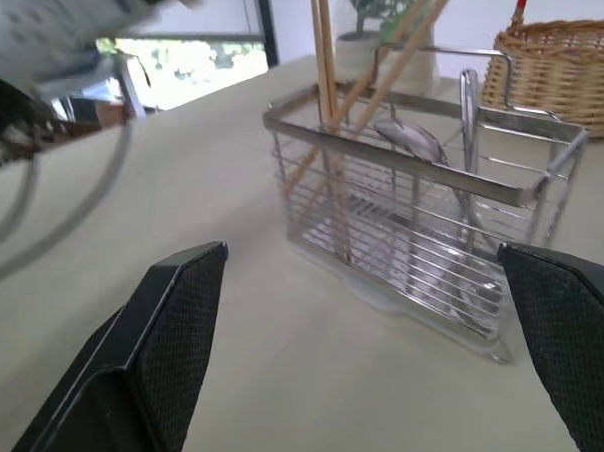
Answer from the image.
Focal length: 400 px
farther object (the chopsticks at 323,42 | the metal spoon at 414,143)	The chopsticks
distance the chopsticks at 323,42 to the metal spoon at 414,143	6.4 inches
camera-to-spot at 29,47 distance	9.1 inches
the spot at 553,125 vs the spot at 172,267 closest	The spot at 172,267
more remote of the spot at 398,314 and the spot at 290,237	The spot at 290,237
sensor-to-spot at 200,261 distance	3.3 inches
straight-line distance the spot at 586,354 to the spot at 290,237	12.8 inches
